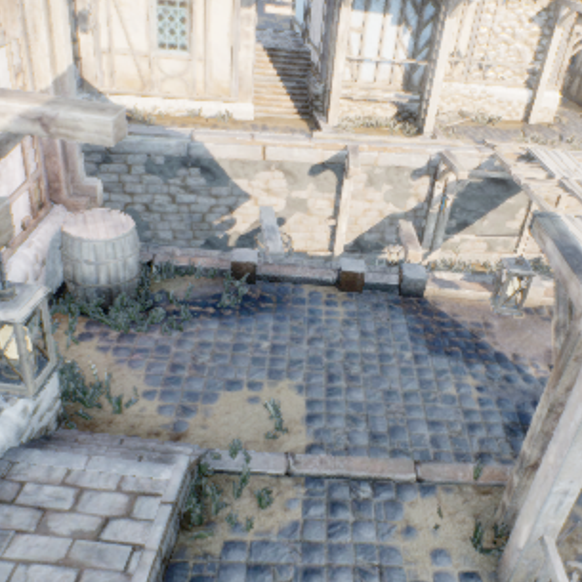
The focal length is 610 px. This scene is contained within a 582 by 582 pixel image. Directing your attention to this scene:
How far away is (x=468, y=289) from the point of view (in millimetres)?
9833

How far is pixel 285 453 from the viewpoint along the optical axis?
6852 millimetres

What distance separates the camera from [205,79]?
51.8ft

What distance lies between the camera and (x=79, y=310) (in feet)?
28.5

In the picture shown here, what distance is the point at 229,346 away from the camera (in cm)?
843

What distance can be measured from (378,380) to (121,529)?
3876 millimetres

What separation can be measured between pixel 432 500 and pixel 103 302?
517 cm

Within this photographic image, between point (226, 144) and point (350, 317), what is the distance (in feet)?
23.7

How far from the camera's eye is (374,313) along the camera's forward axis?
9321 millimetres

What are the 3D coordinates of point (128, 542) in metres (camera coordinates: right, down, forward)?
(-1.26, 2.01, 5.11)

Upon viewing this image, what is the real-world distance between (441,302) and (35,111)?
7143mm

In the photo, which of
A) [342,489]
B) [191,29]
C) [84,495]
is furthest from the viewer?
[191,29]

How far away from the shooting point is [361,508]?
6.36 m

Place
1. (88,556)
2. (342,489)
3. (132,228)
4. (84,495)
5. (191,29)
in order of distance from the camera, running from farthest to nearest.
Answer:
(191,29), (132,228), (342,489), (84,495), (88,556)

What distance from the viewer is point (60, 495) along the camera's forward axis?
5.46 m

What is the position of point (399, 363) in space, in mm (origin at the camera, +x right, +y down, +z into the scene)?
(1541, 999, 8361)

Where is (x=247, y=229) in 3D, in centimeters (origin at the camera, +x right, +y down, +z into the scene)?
(-106, -161, 1618)

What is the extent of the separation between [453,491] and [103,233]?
5526 mm

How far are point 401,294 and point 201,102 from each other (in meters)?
8.97

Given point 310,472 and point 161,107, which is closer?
point 310,472

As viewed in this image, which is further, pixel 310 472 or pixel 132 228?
pixel 132 228

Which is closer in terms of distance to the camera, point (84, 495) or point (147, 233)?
point (84, 495)

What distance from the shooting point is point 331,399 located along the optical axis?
25.2 ft
